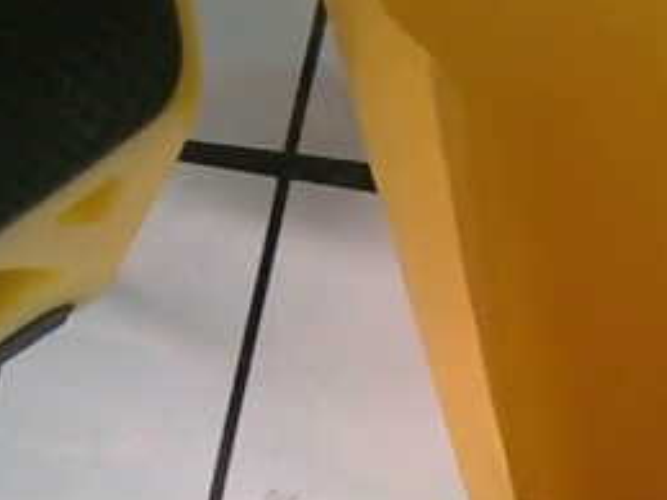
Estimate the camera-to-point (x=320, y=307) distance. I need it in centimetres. 15
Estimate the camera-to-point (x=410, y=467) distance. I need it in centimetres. 13
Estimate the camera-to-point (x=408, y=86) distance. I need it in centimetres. 12
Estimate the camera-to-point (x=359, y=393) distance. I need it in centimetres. 14
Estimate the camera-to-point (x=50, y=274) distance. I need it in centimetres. 8
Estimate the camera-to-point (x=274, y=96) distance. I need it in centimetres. 17
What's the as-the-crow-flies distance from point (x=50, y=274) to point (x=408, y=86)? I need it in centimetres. 5
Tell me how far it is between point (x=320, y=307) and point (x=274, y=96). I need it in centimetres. 4
